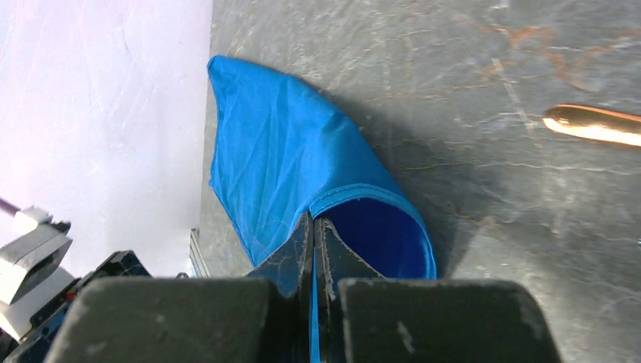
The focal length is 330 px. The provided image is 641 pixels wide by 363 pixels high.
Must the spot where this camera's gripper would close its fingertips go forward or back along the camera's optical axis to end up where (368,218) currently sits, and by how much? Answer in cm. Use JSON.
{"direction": "forward", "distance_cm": 4.7}

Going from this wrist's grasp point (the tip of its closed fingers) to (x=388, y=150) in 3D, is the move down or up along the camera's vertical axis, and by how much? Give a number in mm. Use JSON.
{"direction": "up", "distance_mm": 37}

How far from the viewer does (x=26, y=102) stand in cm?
59.2

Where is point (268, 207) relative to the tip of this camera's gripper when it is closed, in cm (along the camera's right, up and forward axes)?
(-5.6, -1.2, 22.8)

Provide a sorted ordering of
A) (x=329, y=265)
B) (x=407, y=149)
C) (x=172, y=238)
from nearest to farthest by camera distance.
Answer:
(x=329, y=265) < (x=407, y=149) < (x=172, y=238)

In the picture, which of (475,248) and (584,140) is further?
(475,248)

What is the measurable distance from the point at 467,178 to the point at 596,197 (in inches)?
2.06

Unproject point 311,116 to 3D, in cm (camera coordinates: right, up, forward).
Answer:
(-0.6, 5.4, 26.7)

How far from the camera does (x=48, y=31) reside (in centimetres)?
57.7

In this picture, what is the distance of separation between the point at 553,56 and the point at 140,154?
29.70 inches

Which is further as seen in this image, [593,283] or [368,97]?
[368,97]

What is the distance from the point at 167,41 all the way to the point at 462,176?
0.693m

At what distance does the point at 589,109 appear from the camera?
0.118 meters

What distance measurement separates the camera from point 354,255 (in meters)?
0.094

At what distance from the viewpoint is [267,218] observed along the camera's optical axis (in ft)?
1.243

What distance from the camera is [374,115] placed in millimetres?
221

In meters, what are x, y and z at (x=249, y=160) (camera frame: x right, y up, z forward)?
(-0.091, 0.029, 0.430)

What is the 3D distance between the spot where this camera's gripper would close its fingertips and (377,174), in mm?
43

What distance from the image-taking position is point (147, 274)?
0.322m

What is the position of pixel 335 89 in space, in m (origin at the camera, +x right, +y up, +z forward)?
(0.014, 0.075, 0.262)

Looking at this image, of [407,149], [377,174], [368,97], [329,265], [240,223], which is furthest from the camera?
[240,223]

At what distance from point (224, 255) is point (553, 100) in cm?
51.9

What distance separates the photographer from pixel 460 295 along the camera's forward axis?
33mm

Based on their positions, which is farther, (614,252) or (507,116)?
(507,116)

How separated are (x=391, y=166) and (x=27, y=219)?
26.5cm

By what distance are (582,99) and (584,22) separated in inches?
1.12

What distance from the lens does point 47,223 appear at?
24.7 cm
